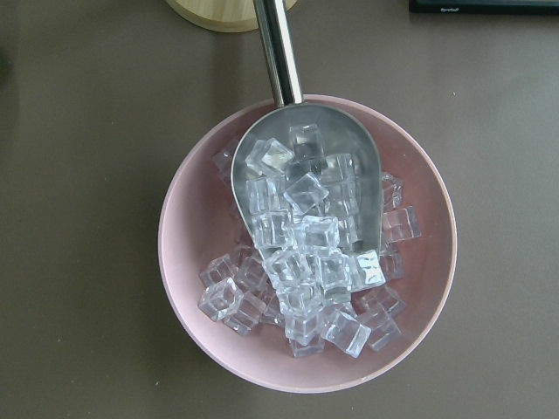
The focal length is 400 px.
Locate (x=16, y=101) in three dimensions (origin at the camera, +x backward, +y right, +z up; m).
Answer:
(-0.369, -0.242, 0.098)

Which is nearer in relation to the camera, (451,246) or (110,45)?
(451,246)

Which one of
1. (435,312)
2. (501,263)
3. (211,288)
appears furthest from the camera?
(501,263)

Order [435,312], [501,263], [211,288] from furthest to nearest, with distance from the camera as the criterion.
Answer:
[501,263] > [211,288] > [435,312]

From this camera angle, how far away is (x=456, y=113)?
36.4 cm

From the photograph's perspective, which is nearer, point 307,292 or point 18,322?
point 307,292

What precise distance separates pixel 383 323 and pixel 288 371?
0.075m

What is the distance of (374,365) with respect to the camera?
0.273m

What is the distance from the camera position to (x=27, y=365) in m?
0.366

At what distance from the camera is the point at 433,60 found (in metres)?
0.365

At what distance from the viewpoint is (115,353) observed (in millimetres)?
365

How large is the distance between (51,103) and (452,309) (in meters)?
0.408

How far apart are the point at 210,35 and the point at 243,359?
27.9 cm

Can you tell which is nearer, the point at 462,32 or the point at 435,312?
the point at 435,312

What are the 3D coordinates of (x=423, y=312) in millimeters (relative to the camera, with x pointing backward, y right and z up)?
(-280, 99, -72)

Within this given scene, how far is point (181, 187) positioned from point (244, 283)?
90mm

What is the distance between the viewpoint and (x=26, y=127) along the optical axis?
36.8 centimetres

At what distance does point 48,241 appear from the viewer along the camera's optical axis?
0.367 metres

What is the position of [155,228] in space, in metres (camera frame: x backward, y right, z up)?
(-0.366, -0.114, -0.018)

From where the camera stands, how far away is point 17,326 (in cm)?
36.6

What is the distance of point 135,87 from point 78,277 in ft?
0.591

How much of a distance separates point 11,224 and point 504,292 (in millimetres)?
450

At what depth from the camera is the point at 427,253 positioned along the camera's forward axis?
0.297 meters
